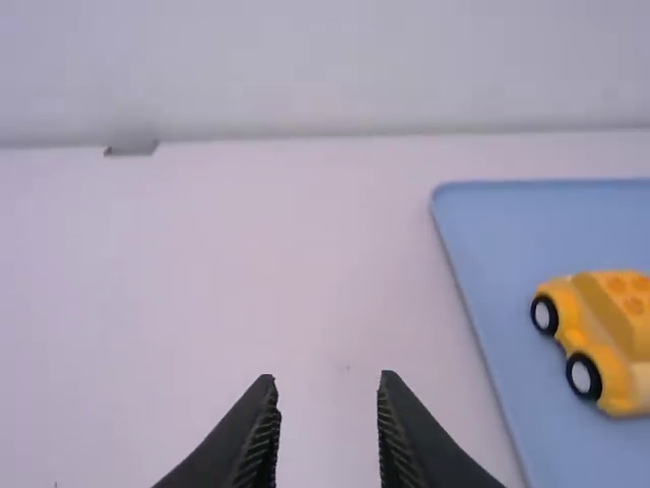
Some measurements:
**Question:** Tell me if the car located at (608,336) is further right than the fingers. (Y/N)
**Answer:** Y.

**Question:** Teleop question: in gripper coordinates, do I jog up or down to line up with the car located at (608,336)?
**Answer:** The gripper should go down.

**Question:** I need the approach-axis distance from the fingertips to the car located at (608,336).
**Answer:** Roughly 12cm ahead of the tips.

